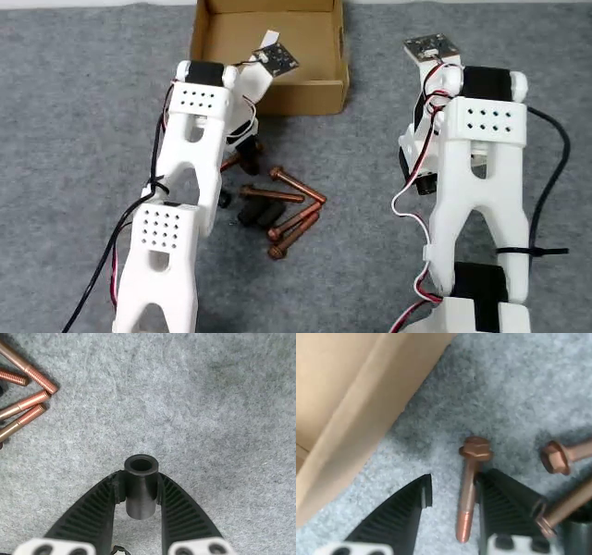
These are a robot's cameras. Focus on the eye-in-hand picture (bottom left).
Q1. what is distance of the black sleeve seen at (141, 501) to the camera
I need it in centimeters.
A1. 12.4 cm

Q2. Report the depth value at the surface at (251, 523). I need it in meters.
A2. 0.266 m

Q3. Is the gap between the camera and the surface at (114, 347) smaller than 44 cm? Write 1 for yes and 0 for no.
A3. 1

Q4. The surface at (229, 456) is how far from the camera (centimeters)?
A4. 22.9 cm

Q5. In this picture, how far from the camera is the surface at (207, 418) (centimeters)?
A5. 21.3 cm

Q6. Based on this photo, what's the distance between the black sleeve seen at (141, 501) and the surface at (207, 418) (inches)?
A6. 4.9 in

